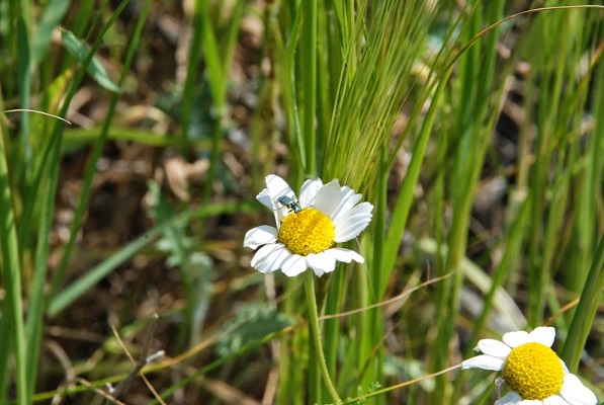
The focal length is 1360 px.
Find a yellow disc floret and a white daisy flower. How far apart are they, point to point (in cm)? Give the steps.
Yellow disc floret: pixel (533, 372), depth ≈ 29.9 cm
White daisy flower: pixel (308, 227), depth ≈ 30.1 cm
Offset across the image ≈ 5.9 cm
Depth offset = 30.1 - 29.9 = 0.2 cm
Straight-line distance = √(offset across the image² + depth offset²) = √(5.9² + 0.2²) = 5.9 cm
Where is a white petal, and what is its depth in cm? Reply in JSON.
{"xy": [484, 362], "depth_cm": 30.0}
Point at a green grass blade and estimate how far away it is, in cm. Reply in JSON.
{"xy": [83, 57], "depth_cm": 35.8}
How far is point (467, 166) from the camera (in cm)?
40.0
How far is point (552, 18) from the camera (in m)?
0.400
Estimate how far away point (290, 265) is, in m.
0.294
